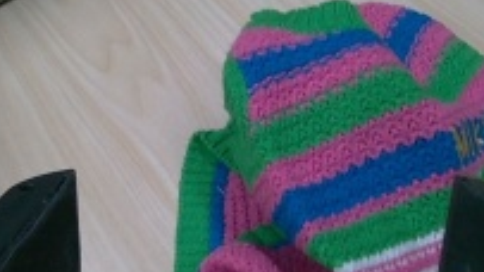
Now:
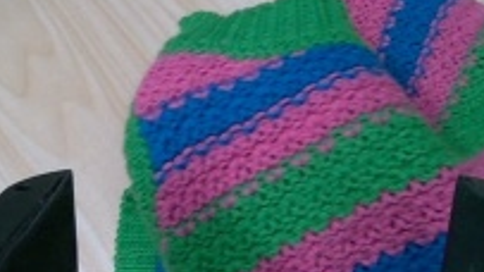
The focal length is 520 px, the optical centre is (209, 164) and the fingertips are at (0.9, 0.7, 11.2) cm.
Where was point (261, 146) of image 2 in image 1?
[313, 81]
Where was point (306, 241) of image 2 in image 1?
[342, 132]
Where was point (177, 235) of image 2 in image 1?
[261, 125]
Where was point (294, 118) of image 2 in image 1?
[334, 65]
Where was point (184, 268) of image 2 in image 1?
[263, 146]
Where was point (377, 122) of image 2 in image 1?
[384, 71]
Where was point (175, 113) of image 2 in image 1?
[260, 57]
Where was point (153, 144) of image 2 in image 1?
[247, 72]
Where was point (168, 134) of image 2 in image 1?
[256, 68]
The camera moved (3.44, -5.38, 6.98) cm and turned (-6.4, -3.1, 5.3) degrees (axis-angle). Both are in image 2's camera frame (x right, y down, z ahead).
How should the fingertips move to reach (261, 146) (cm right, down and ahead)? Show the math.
Same point in image 1: (313, 81)
Lens distortion: small
Without the rotation = (313, 81) rotated by (6.4, 3.1, -5.3) degrees = (334, 8)
Disparity in y = 8 - 146 = -138 px
Pixels from centre = 8 - 164 = -156 px
Depth = (focal length · move down - pixels from centre · move ahead) / disparity = (520 · (-5.38) - (-156) · 6.98) / (-138) = (-2797.6 - (-1088.88)) / (-138) = -1708.72 / (-138) = 12.4 cm
Right of the camera = (x - centre x) · depth / focal length = (261 - 209) · 12.4 / 520 = 1.2 cm
Down from the camera = (y - centre y) · depth / focal length = (146 - 164) · 12.4 / 520 = -0.4 cm
From the fingertips = (right, down, depth) - fingertips = (1.2, -0.4, 12.4) - (0.9, 0.7, 11.2) = (0.3, -1.1, 1.2) cm
Between the fingers? maybe
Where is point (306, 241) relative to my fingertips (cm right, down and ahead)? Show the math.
Same point in image 1: (342, 132)
Lens distortion: small
Without the rotation = (342, 132) rotated by (6.4, 3.1, -5.3) degrees = (368, 58)
Disparity in y = 58 - 241 = -183 px
Pixels from centre = 58 - 164 = -106 px
Depth = (focal length · move down - pixels from centre · move ahead) / disparity = (520 · (-5.38) - (-106) · 6.98) / (-183) = (-2797.6 - (-739.88)) / (-183) = -2057.72 / (-183) = 11.2 cm
Right of the camera = (x - centre x) · depth / focal length = (306 - 209) · 11.2 / 520 = 2.1 cm
Down from the camera = (y - centre y) · depth / focal length = (241 - 164) · 11.2 / 520 = 1.7 cm
From the fingertips = (right, down, depth) - fingertips = (2.1, 1.7, 11.2) - (0.9, 0.7, 11.2) = (1.2, 1.0, 0.0) cm
Between the fingers? yes
